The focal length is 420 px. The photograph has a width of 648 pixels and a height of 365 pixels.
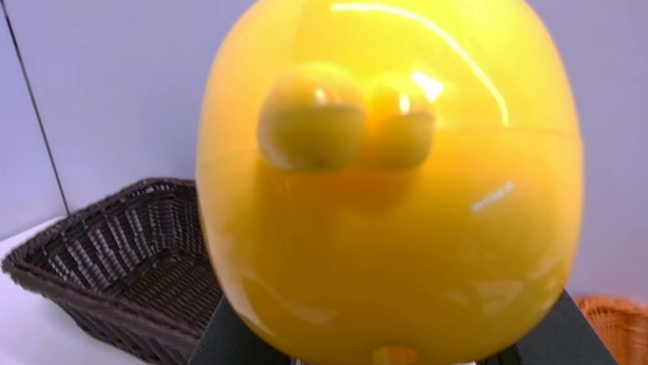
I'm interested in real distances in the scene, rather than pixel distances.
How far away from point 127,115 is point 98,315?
29.7 cm

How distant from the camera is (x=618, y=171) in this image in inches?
12.04

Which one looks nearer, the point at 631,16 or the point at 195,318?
the point at 631,16

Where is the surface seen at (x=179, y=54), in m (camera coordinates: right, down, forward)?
(-0.158, -0.140, 0.467)

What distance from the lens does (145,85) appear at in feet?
1.655

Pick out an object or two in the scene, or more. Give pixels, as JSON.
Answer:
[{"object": "duck", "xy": [388, 167]}]

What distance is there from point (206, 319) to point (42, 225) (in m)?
0.376

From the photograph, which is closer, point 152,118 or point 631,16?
point 631,16

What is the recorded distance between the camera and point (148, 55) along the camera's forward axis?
48.7 centimetres

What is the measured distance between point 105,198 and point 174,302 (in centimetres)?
14.2

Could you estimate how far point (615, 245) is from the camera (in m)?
0.323

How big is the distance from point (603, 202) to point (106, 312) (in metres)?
0.391

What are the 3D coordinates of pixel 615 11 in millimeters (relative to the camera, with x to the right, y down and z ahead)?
(201, -118, 279)

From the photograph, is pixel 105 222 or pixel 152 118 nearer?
pixel 105 222

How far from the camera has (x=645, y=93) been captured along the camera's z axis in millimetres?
285

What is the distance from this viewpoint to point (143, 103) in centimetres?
51.5

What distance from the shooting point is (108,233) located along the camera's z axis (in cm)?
46.8

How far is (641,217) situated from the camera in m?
0.308
